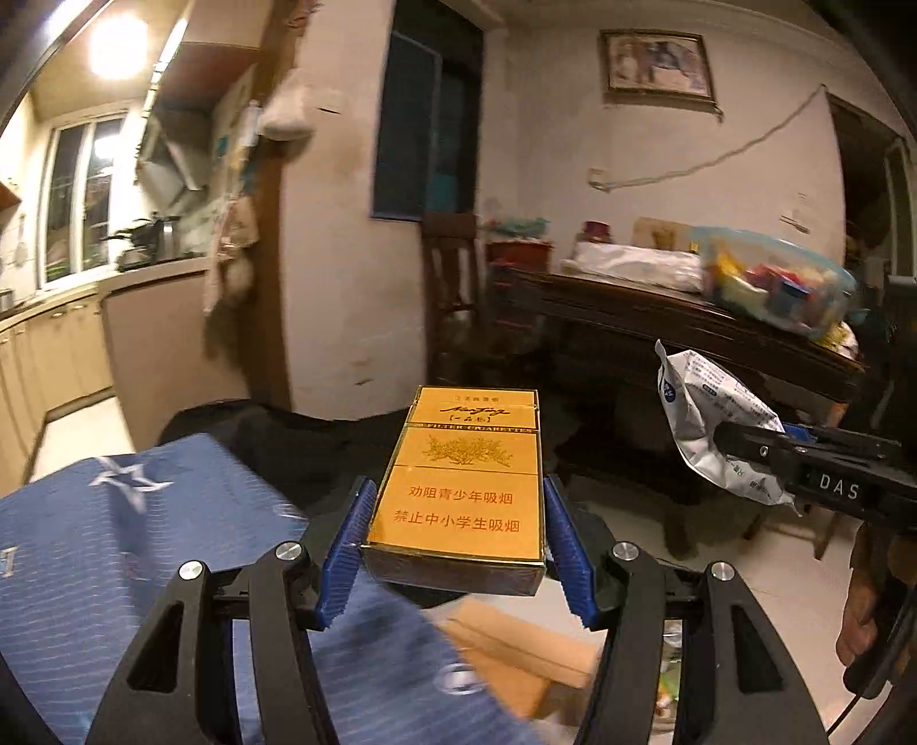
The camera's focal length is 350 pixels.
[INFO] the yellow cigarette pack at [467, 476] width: 5 cm
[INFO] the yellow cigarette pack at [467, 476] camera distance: 11 cm
